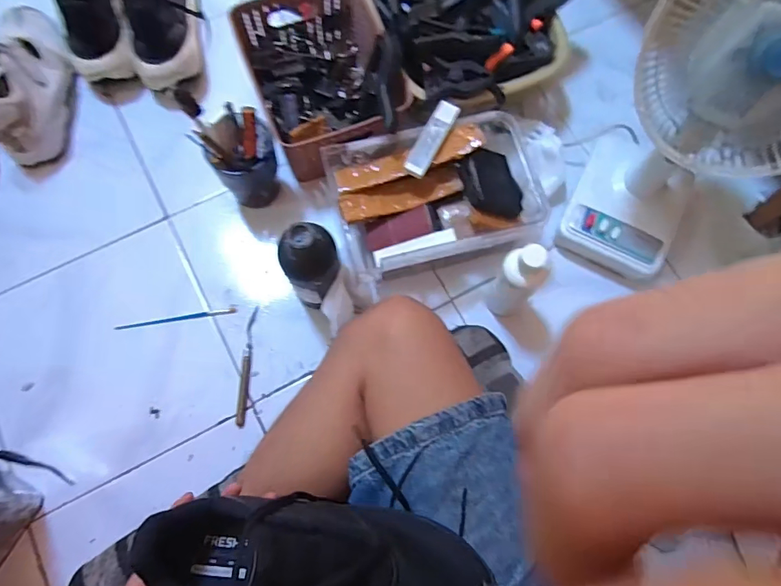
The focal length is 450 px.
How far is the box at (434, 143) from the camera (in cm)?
56.4
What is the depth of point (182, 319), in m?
0.617
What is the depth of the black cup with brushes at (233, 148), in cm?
59.3
